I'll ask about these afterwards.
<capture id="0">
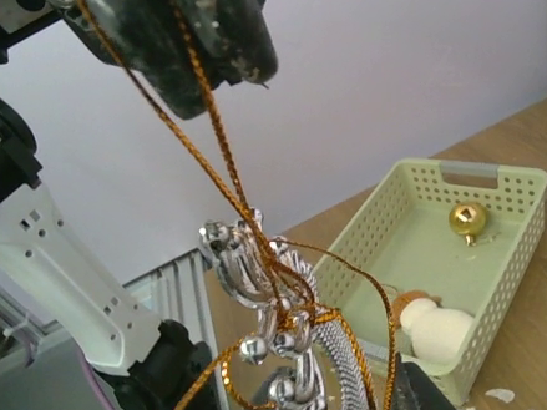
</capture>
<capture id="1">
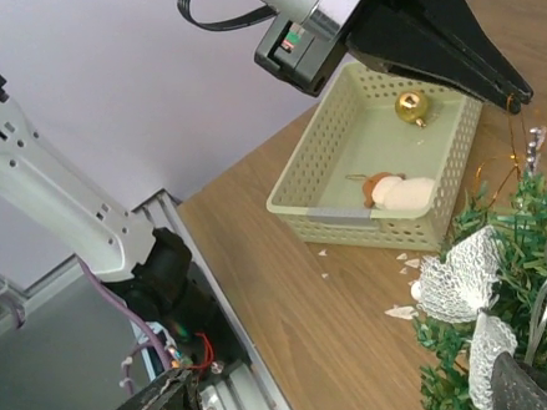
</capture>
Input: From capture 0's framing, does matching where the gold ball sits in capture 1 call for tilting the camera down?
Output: yes
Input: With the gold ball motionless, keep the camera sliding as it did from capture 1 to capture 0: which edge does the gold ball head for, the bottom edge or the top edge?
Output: the bottom edge
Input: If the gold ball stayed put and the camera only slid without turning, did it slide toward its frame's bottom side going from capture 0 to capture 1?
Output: yes
